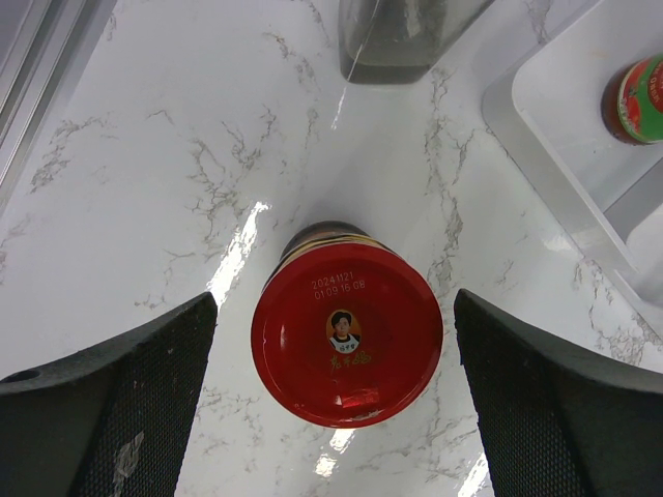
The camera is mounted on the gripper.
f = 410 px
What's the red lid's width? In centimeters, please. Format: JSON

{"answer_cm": 6.4}

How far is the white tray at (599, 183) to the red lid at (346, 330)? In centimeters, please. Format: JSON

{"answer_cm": 23.2}

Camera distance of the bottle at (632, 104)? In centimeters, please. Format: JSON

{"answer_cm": 24.0}

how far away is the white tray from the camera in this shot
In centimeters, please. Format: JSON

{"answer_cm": 27.1}

